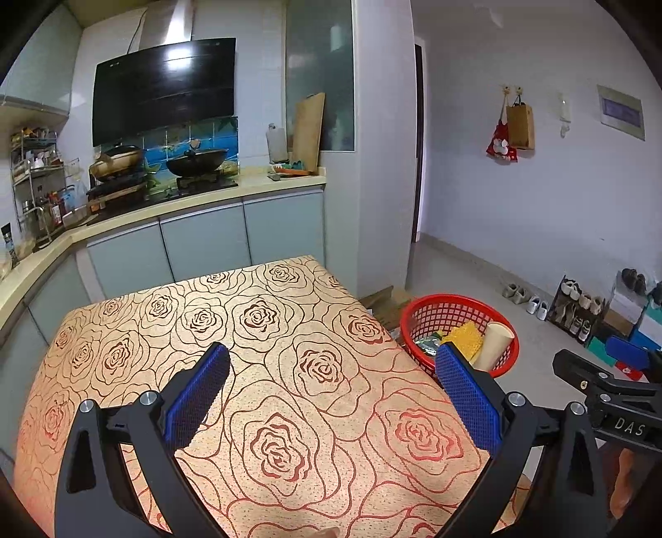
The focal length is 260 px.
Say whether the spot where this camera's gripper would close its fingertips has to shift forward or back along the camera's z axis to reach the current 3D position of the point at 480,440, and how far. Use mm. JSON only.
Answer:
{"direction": "back", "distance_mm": 71}

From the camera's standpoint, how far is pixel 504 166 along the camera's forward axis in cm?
148.8

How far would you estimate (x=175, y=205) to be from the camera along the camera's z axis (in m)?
0.841

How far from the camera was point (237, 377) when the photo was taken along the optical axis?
285 millimetres

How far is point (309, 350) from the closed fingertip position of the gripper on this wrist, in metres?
0.214

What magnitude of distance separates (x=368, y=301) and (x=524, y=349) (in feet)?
3.244

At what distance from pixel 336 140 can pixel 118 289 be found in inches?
45.00

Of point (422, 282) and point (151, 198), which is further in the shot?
point (422, 282)

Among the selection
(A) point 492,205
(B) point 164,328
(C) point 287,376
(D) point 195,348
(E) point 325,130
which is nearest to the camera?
(C) point 287,376

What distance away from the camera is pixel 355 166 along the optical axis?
35.80 inches

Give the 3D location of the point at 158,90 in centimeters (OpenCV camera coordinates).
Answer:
(-90.9, -97.5, 84.4)

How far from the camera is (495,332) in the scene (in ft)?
1.075

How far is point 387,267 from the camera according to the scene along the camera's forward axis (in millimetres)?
1192

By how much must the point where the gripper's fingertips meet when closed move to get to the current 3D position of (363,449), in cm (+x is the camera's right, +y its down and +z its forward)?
(3.2, 13.5, 7.5)

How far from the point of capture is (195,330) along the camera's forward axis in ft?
1.175

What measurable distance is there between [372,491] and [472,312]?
37.6 centimetres

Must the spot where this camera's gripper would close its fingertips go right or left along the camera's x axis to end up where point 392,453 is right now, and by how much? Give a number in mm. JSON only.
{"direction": "right", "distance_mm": 61}

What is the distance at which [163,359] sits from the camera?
0.297m

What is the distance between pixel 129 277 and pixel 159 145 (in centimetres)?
80.2

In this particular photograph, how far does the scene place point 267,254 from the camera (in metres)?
1.139

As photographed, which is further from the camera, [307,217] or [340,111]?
[307,217]

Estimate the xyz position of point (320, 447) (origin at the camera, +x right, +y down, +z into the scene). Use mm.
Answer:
(-9, 169, 209)

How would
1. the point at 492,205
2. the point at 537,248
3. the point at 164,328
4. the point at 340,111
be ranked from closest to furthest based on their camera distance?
1. the point at 164,328
2. the point at 340,111
3. the point at 537,248
4. the point at 492,205

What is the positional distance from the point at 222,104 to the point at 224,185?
0.552 meters

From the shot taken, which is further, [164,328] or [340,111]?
[340,111]

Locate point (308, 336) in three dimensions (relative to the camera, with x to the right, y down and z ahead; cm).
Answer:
(-3.2, 8.8, 35.6)

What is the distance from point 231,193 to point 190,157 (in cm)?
26.0
